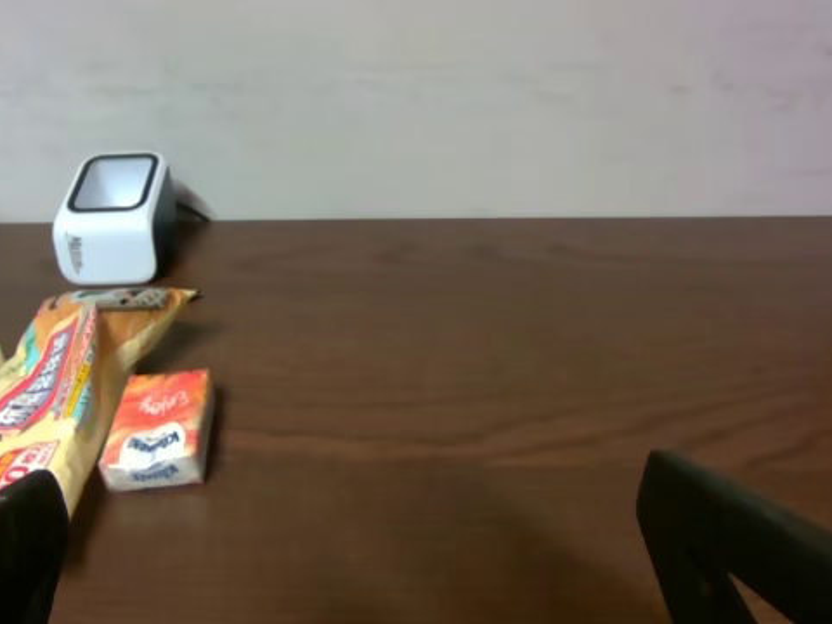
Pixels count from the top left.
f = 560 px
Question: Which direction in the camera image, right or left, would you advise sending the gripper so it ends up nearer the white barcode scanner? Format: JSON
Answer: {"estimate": "left"}

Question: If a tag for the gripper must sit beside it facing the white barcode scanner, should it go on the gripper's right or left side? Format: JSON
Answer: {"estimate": "left"}

